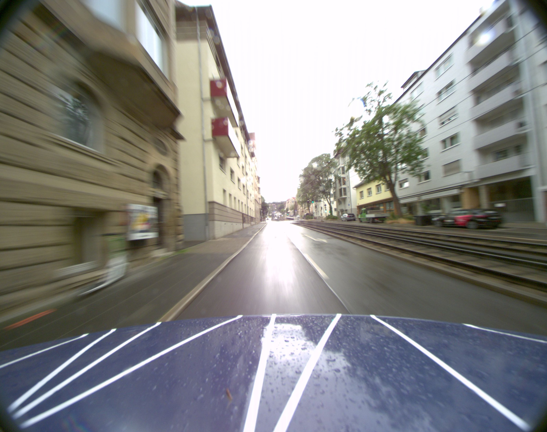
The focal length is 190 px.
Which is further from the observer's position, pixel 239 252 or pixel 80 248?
pixel 239 252

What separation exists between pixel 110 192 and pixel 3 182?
2.03 metres

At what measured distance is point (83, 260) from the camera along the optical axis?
16.3 feet

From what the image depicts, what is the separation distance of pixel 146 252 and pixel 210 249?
12.6ft

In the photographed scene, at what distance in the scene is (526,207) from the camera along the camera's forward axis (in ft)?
55.3

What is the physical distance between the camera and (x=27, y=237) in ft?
10.9

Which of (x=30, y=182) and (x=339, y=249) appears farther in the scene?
(x=339, y=249)

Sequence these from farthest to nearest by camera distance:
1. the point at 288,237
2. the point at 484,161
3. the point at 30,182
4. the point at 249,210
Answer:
the point at 249,210 → the point at 484,161 → the point at 288,237 → the point at 30,182

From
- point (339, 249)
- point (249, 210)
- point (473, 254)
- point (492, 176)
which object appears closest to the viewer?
point (473, 254)

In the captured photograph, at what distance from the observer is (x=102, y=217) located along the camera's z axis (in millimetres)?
4997

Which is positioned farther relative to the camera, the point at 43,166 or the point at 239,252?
the point at 239,252

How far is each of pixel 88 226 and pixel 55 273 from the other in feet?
5.37

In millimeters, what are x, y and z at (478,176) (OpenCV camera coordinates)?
(18038, -3660, 16952)

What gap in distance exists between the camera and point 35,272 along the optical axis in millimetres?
3392

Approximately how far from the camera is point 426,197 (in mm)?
23273

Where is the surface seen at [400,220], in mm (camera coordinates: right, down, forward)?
(14352, 324, 21965)

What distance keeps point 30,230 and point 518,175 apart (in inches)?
1011

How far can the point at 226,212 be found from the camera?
16.4 metres

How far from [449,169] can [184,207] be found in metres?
25.6

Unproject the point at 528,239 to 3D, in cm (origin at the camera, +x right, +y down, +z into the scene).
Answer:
(1316, 110, 994)

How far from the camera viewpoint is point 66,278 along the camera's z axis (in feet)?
14.3

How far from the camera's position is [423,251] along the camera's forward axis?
818cm

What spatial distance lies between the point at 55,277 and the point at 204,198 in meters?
10.0
